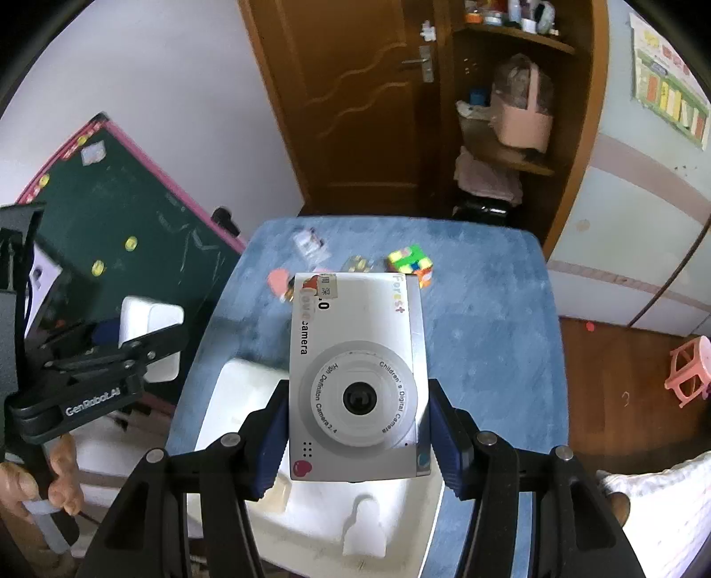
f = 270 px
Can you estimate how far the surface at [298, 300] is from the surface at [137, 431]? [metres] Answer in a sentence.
The segment joining the surface at [137, 431] and the surface at [298, 300] has a length of 0.69 m.
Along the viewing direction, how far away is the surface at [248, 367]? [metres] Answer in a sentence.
Seen from the camera, the surface at [248, 367] lies at a depth of 0.34 m.
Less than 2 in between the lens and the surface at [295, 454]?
no
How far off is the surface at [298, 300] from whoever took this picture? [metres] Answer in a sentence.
Along the camera's viewing axis, the surface at [298, 300] is 0.11 m out.
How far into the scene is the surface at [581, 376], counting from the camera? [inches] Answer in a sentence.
The camera is separated from the surface at [581, 376] by 35 in.
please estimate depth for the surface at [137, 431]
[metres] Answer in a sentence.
Seen from the camera, the surface at [137, 431] lies at a depth of 0.46 m.
